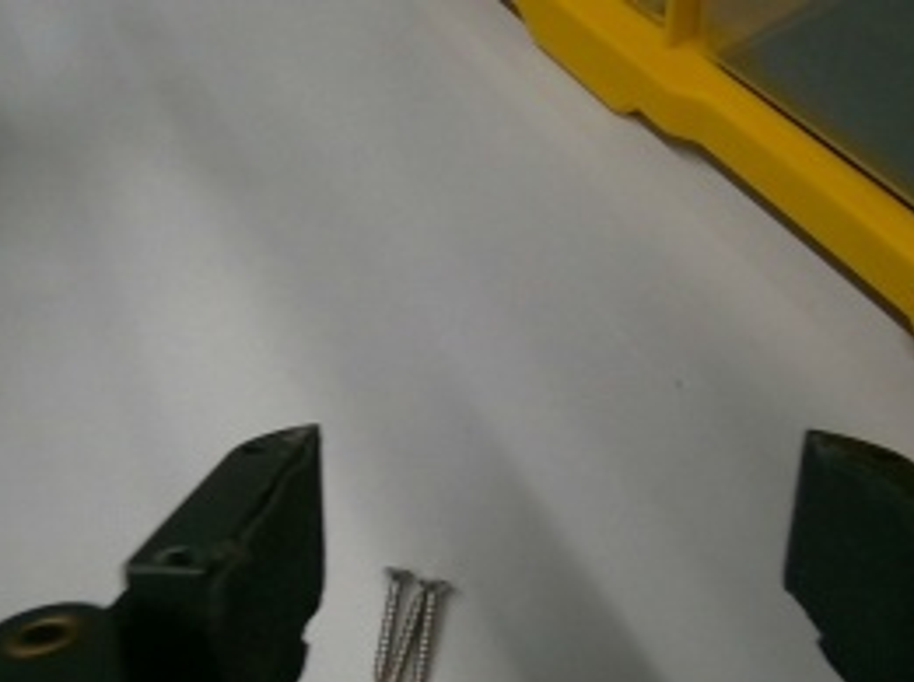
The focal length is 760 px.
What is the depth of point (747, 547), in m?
0.162
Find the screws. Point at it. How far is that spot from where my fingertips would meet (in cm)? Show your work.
Where the fingertips would meet: pixel (543, 464), depth ≈ 11.2 cm
Screws: pixel (411, 634), depth ≈ 16.3 cm
Ahead = object depth − fingertip depth = 16.3 − 11.2 = 5.1 cm
Right of the fingertips ≈ -2.4 cm
Down from the fingertips ≈ 3.9 cm
Total distance = √(ahead² + right² + down²) = √(5.1² + (-2.4)² + 3.9²) = 6.9 cm
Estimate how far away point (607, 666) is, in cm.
15.5
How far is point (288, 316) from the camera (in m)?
0.215
